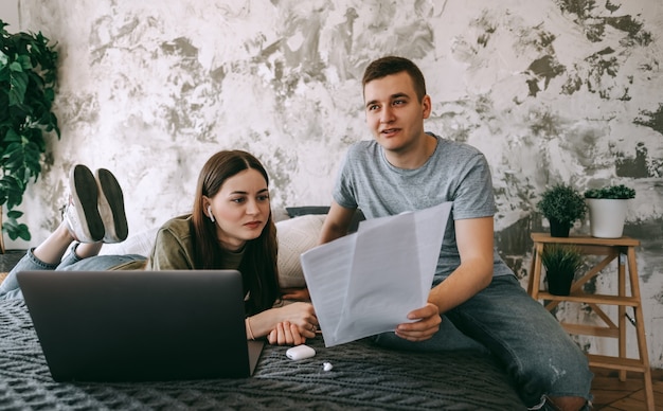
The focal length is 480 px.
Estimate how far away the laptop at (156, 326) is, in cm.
76.7
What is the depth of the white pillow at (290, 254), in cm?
172.6
